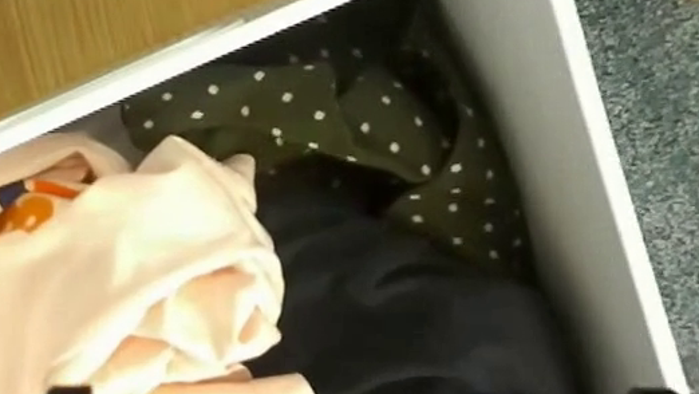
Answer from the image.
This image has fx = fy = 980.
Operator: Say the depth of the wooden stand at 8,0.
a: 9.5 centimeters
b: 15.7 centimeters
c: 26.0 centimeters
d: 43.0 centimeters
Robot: d: 43.0 centimeters
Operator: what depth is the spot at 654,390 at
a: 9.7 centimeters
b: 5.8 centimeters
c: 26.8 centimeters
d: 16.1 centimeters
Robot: d: 16.1 centimeters
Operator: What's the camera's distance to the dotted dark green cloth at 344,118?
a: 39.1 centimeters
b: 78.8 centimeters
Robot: a: 39.1 centimeters
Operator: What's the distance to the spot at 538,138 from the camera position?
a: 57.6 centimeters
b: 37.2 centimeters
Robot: b: 37.2 centimeters
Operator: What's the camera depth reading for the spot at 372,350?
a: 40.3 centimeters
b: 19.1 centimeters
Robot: a: 40.3 centimeters
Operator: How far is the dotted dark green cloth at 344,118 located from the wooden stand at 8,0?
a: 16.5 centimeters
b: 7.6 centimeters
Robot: a: 16.5 centimeters
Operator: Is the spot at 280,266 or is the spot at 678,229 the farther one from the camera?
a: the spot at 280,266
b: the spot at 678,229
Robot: b: the spot at 678,229
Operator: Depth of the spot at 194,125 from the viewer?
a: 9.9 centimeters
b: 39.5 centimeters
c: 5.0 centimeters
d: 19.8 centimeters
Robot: b: 39.5 centimeters
